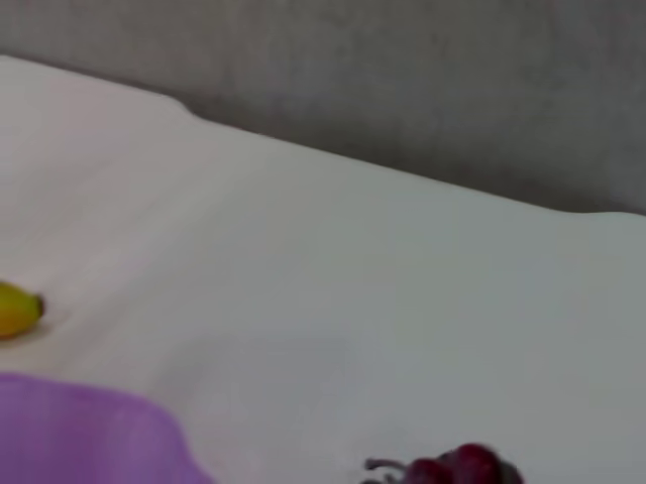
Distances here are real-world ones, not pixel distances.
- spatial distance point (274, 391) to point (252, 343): 0.037 m
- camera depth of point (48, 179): 0.472 m
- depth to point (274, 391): 0.319 m
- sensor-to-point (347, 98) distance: 0.513 m
